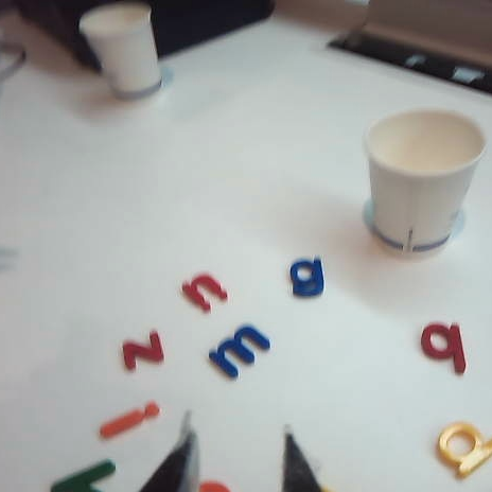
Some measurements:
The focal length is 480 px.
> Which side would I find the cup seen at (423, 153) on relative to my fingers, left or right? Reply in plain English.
In this image, the cup seen at (423, 153) sits on the gripper's right.
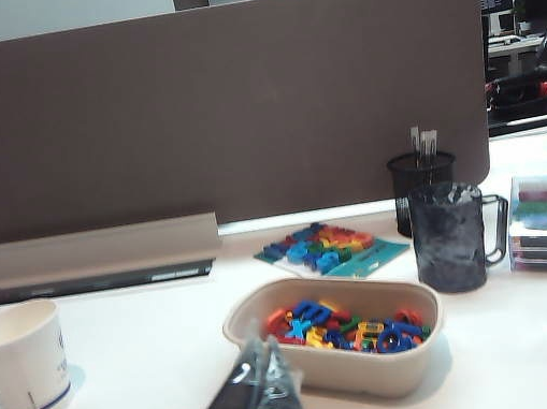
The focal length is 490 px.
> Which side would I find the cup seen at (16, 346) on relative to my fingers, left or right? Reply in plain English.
In this image, the cup seen at (16, 346) sits on the gripper's left.
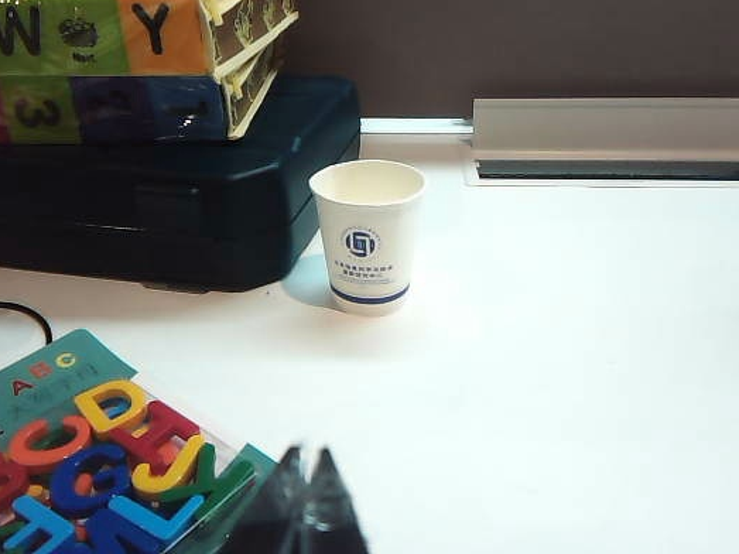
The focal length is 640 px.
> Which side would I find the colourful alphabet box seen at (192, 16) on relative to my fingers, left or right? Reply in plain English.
In this image, the colourful alphabet box seen at (192, 16) sits on the gripper's left.
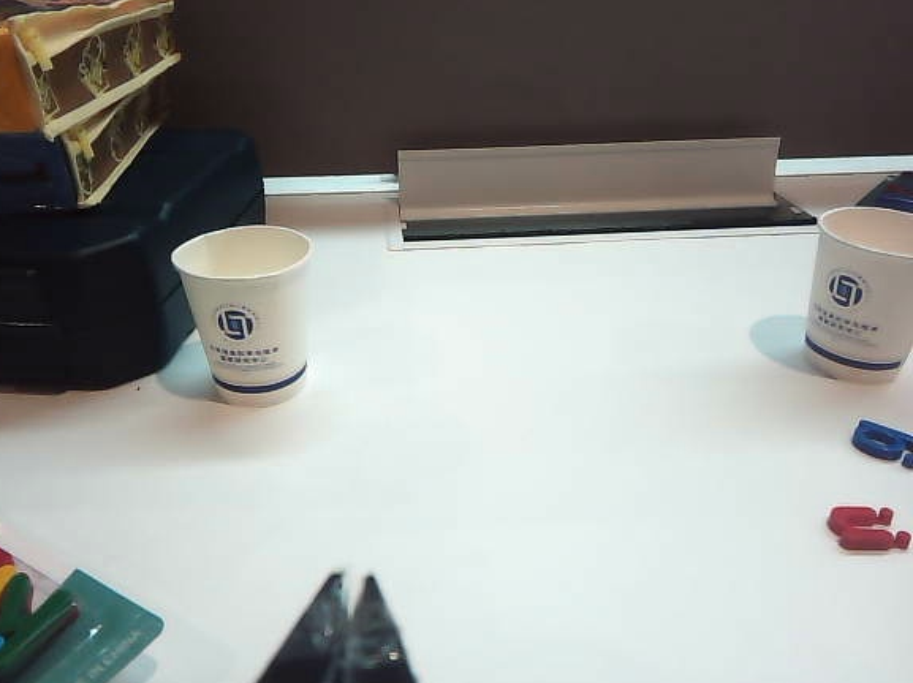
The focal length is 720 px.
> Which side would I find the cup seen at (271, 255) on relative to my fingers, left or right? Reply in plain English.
In this image, the cup seen at (271, 255) sits on the gripper's left.
